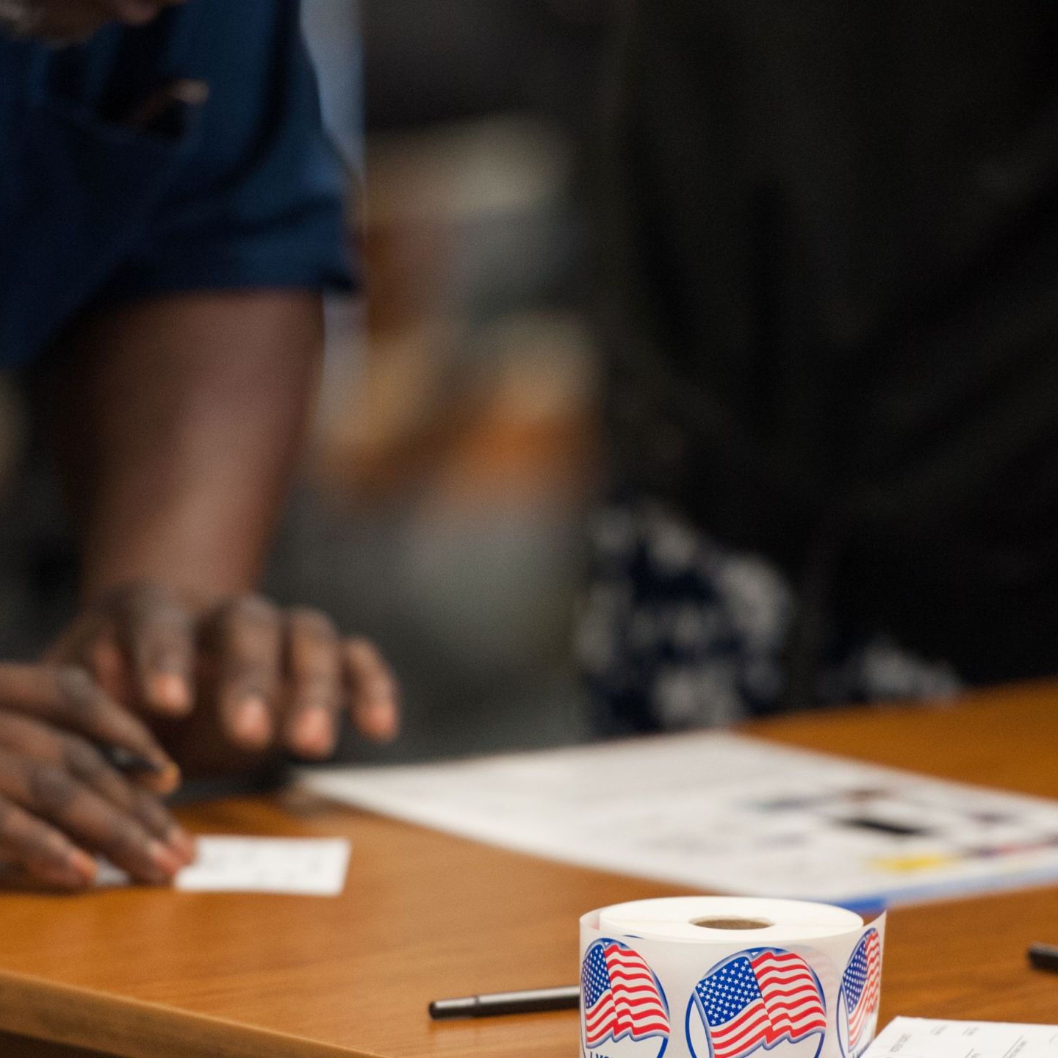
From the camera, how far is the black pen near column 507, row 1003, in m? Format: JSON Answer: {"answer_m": 1.075}
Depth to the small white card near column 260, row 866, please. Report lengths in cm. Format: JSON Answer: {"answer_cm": 129.3}
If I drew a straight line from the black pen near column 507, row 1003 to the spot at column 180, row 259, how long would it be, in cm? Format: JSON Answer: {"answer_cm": 59.8}
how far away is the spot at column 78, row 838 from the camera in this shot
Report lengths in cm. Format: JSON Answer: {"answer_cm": 126.2}
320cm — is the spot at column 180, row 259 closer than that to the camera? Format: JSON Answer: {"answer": true}
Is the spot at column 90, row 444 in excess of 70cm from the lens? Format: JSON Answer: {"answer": true}
